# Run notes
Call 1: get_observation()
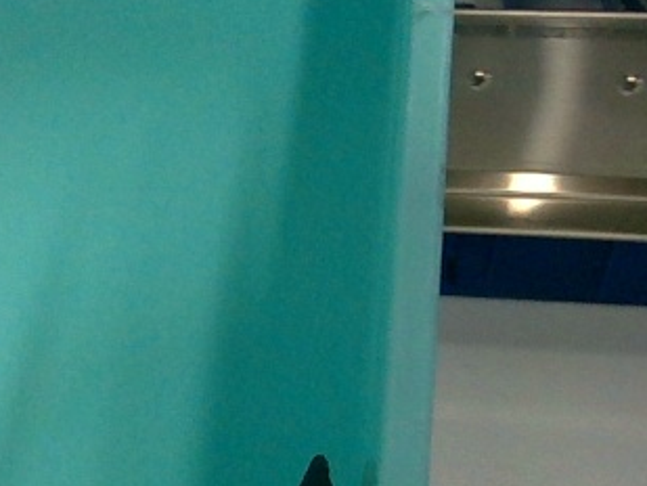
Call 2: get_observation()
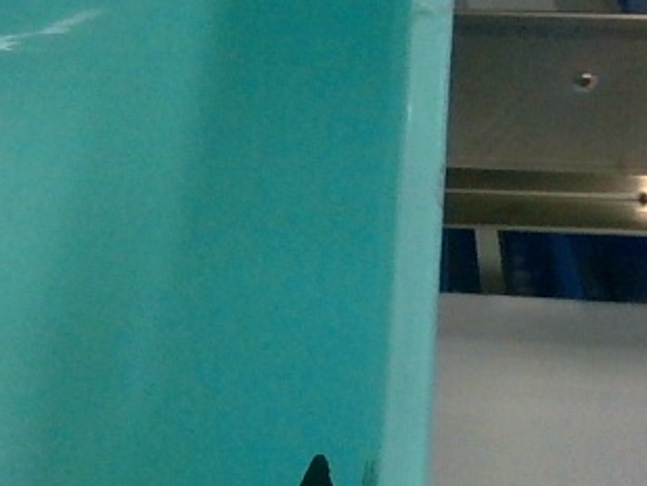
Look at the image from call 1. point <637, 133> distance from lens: 36.3 cm
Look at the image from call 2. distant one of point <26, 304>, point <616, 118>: point <616, 118>
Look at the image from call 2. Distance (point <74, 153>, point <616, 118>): 26.0 cm
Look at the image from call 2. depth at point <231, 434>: 16.9 cm
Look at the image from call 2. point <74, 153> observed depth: 18.8 cm
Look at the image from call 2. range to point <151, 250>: 18.1 cm
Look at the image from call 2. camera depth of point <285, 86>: 18.7 cm
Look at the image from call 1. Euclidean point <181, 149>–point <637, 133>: 23.9 cm
